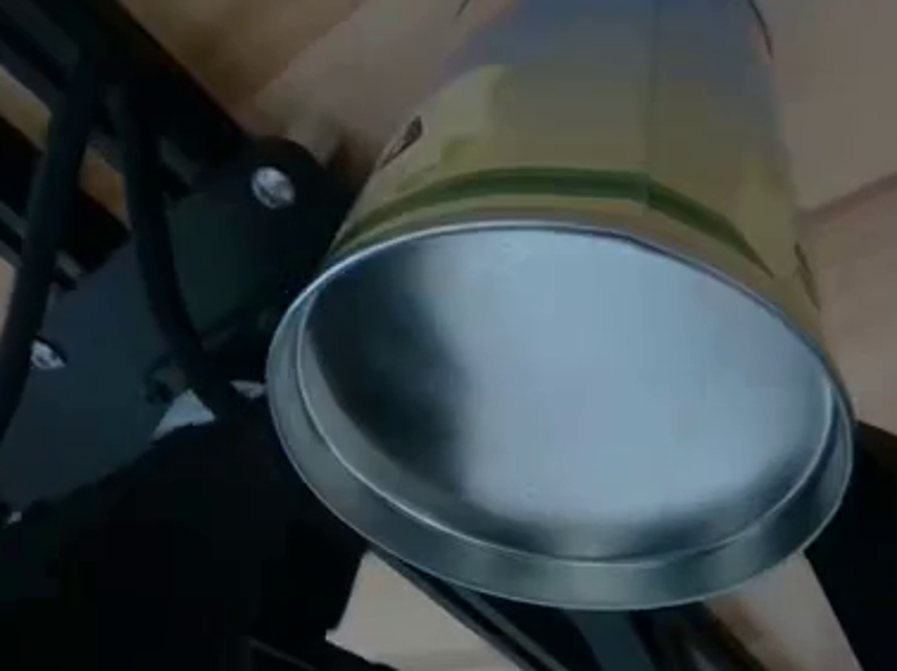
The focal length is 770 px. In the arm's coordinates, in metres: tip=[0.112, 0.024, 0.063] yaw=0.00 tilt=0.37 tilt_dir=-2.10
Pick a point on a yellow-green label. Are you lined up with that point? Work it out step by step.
Yellow-green label: at (612, 132)
Going straight down, the gripper lands at: (554, 444)
Gap right in the picture: about 0.004 m
Gap up in the picture: about 0.048 m
Picture right, in the arm's axes = (cos(yaw), sin(yaw)) = (cos(0.00), sin(0.00)) = (1.000, 0.000)
Picture up, in the arm's axes = (-sin(yaw), cos(yaw)) = (0.000, 1.000)
Move = gap right * picture right + gap up * picture up = 0.004 * (1.000, 0.000) + 0.048 * (0.000, 1.000) = (0.004, 0.048) m
New position = tip + move = (0.112, 0.024) + (0.004, 0.048) = (0.116, 0.072) m
Distance to move = sqrt(0.004^2 + 0.048^2) = 0.048 m
Lined up (within 0.02 m)? 0.048 >= 0.02, so no
